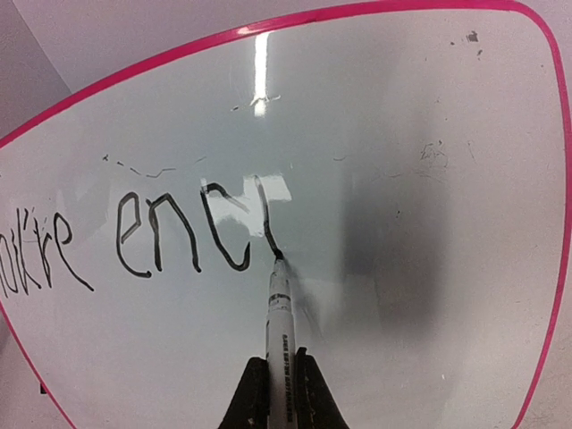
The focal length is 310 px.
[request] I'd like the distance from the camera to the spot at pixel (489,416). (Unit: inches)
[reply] about 5.9in
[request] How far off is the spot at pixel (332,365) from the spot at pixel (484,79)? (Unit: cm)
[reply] about 15.6cm
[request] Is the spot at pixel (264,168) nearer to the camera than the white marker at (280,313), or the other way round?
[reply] the white marker at (280,313)
